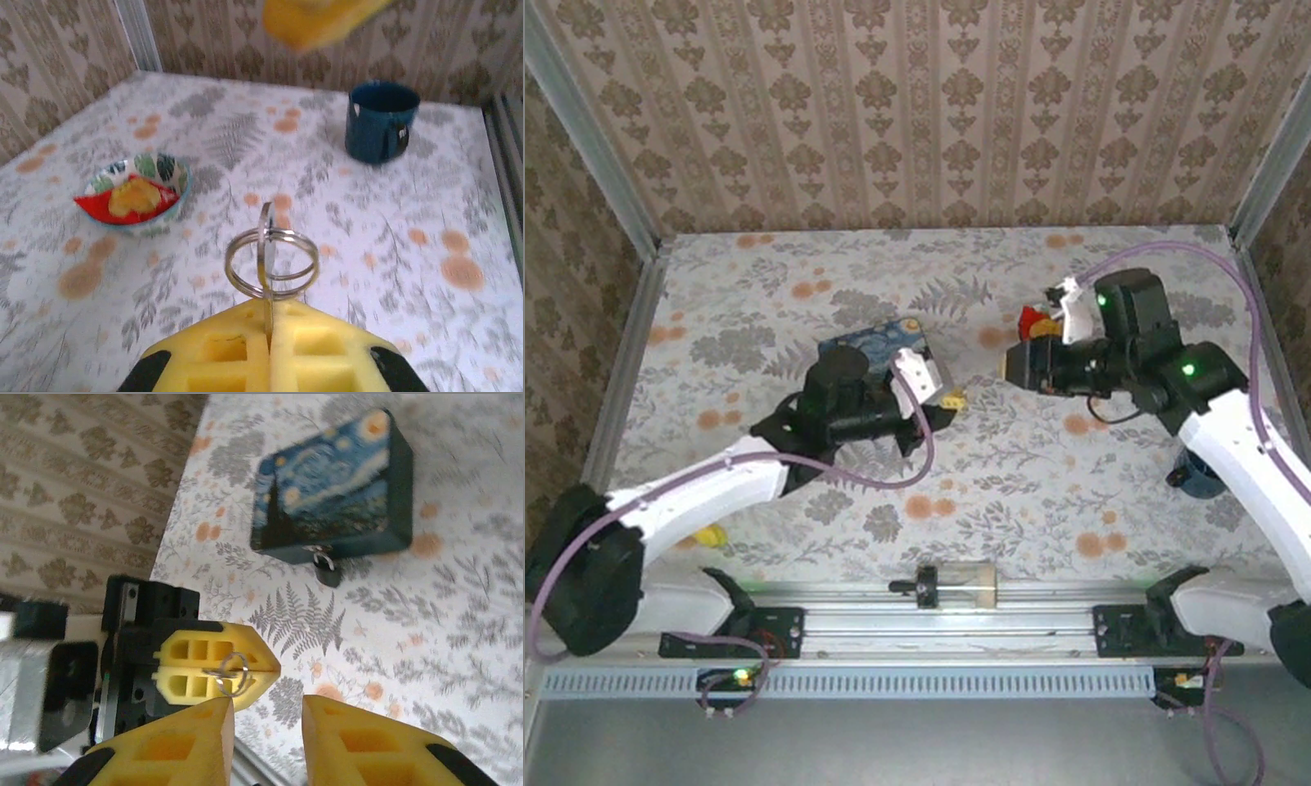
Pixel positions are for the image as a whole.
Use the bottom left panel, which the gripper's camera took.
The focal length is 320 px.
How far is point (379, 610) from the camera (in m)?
0.350
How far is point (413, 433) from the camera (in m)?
0.361
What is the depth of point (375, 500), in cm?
29.5
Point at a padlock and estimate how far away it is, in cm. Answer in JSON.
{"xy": [325, 568], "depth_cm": 37.3}
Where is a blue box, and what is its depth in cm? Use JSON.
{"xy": [331, 488], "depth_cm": 33.2}
